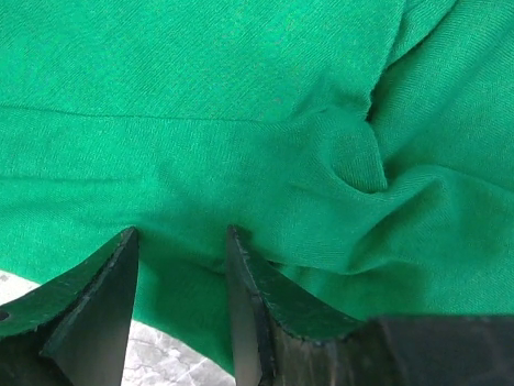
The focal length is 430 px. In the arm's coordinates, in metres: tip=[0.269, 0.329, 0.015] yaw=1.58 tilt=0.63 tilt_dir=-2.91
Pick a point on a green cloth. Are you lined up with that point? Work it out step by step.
Green cloth: pixel (165, 58)
Going straight down, the gripper lands at: (180, 240)
Gap right in the picture ≈ -0.003 m
Gap up in the picture ≈ 0.060 m
Picture right, in the arm's axes = (cos(yaw), sin(yaw)) = (cos(1.58), sin(1.58)) = (-0.009, 1.000)
Picture up, in the arm's axes = (-sin(yaw), cos(yaw)) = (-1.000, -0.009)
Move = gap right × picture right + gap up × picture up = -0.003 × (-0.009, 1.000) + 0.060 × (-1.000, -0.009) = (-0.060, -0.004) m
New position = tip + move = (0.269, 0.329) + (-0.060, -0.004) = (0.209, 0.325) m
Distance to move = √((-0.060)² + (-0.004)²) = 0.060 m
Lined up (within 0.02 m)? 0.060 ≥ 0.02, so no
